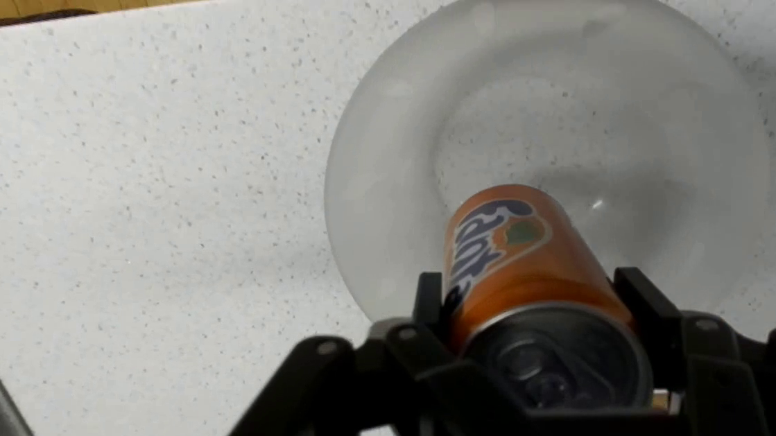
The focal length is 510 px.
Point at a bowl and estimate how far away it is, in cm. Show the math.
Position in the image: (383, 159)
Opposite edges: (327, 163), (767, 150)
Span in pixels = sqrt((767 - 327)**2 + (163 - 150)**2) = 440 px
True span ~ 19.9 cm
Depth = focal length * true span / span in pixels = 510 * 19.9 / 440 = 23.1 cm
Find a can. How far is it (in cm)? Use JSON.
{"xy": [521, 257], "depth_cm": 14.8}
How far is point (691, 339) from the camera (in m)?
0.116
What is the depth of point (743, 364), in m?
0.098
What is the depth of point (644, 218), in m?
0.312
